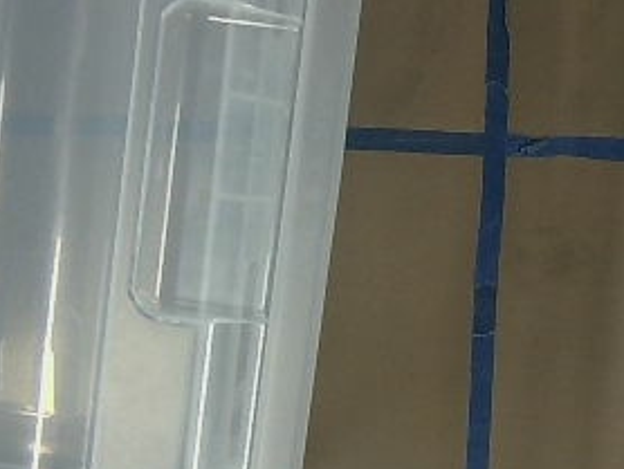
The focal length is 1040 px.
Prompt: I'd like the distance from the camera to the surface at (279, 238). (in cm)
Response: Roughly 30.0 centimetres.

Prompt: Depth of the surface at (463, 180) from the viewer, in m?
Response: Roughly 0.454 metres.

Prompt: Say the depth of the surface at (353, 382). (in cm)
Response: Roughly 46.6 centimetres.

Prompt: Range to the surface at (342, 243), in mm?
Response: Roughly 464 millimetres.

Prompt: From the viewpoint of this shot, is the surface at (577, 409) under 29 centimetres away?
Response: No.

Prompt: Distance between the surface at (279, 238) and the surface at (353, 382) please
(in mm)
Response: Roughly 180 millimetres.

